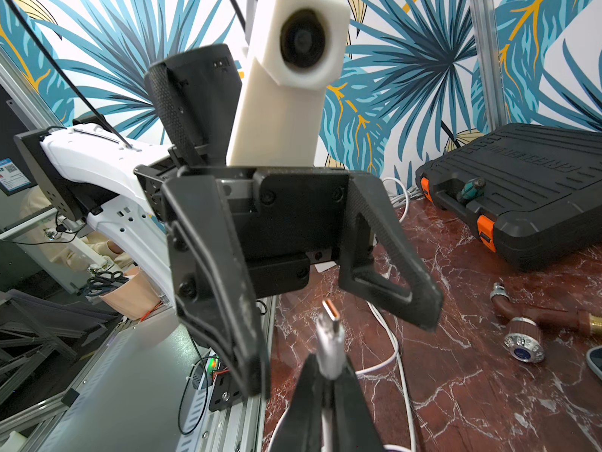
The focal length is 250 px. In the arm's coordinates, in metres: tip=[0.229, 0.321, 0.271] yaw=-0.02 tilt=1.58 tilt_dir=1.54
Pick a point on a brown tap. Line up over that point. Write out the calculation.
Brown tap: at (529, 317)
Spot straight below the gripper: (327, 367)
Gap right in the image ≈ 0.173 m
Gap up in the image ≈ 0.167 m
Image right, in the arm's axes = (cos(yaw), sin(yaw)) = (cos(-0.02), sin(-0.02)) = (1.000, -0.020)
Image up, in the arm's axes = (-sin(yaw), cos(yaw)) = (0.020, 1.000)
Move = gap right · image right + gap up · image up = 0.173 · (1.000, -0.020) + 0.167 · (0.020, 1.000) = (0.176, 0.164) m
New position = tip + move = (0.229, 0.321) + (0.176, 0.164) = (0.405, 0.485) m
Distance to move = √(0.176² + 0.164²) = 0.241 m
Lined up to begin with (within 0.02 m)? 0.241 ≥ 0.02, so no
